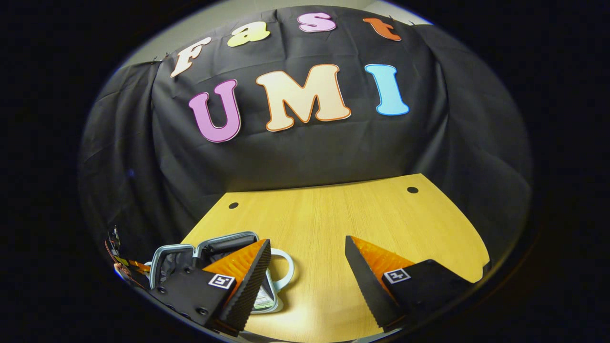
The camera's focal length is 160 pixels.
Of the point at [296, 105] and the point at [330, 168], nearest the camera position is the point at [296, 105].
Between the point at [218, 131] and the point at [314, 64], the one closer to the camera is the point at [314, 64].
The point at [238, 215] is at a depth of 62.5 cm.
